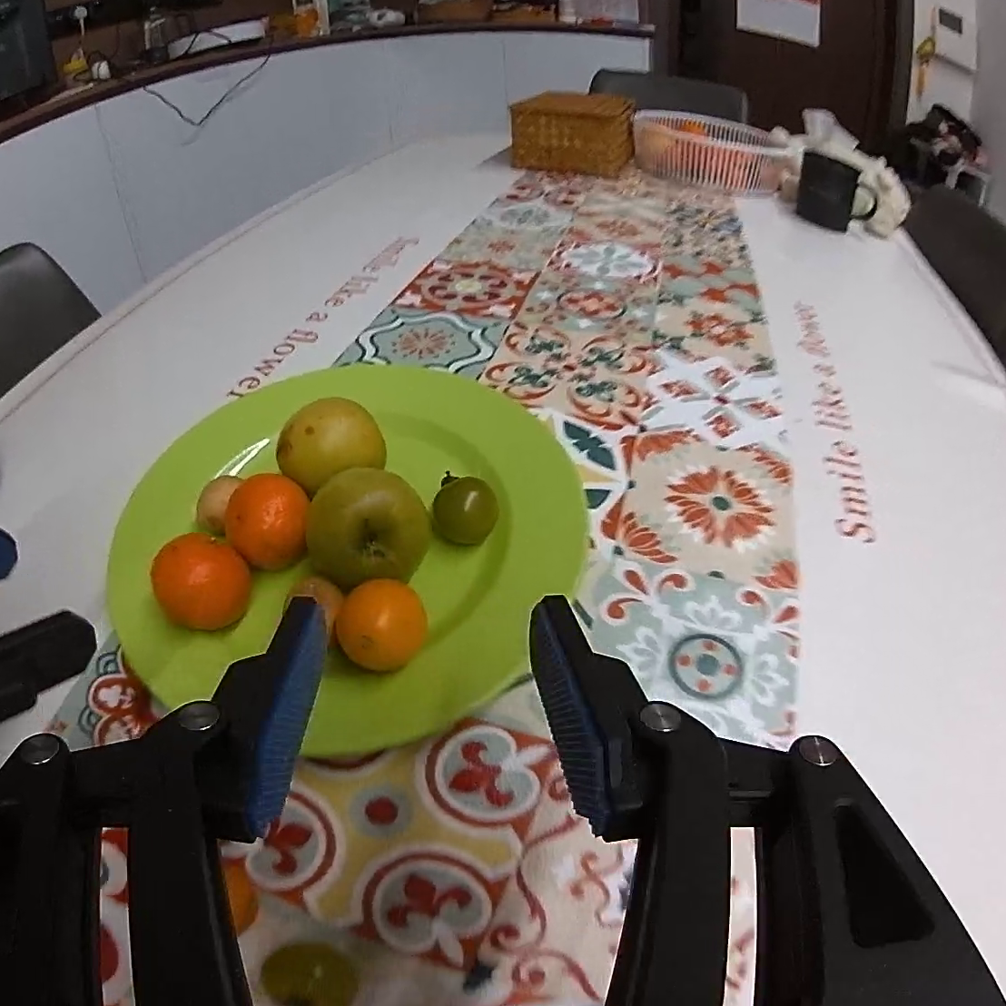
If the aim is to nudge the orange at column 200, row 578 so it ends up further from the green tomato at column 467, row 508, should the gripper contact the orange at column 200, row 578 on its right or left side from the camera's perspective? right
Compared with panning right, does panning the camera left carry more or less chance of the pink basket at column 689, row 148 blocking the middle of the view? less
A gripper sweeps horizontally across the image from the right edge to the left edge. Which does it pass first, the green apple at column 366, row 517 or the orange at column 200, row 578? the green apple
